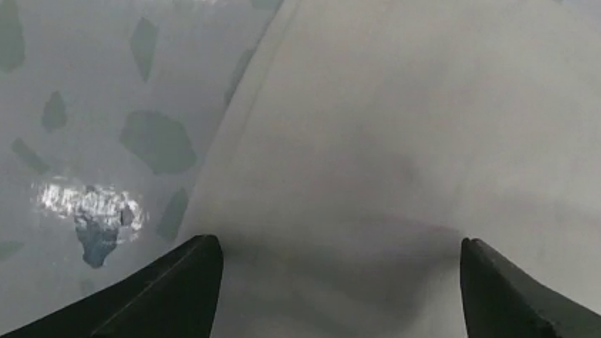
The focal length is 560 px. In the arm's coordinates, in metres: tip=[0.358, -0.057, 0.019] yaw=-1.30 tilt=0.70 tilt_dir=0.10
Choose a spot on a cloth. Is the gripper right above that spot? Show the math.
Cloth: pixel (425, 104)
Where the gripper would land: (335, 239)
Offset right in the image ≈ 0.025 m
Offset up in the image ≈ 0.039 m
Image right, in the arm's axes = (cos(yaw), sin(yaw)) = (cos(-1.30), sin(-1.30)) = (0.267, -0.964)
Image up, in the arm's axes = (-sin(yaw), cos(yaw)) = (0.964, 0.267)
Move = offset right × image right + offset up × image up = 0.025 × (0.267, -0.964) + 0.039 × (0.964, 0.267) = (0.044, -0.014) m
New position = tip + move = (0.358, -0.057) + (0.044, -0.014) = (0.402, -0.071) m
Distance to move = √(0.044² + (-0.014)²) = 0.046 m
Lined up (within 0.02 m)? 0.046 ≥ 0.02, so no
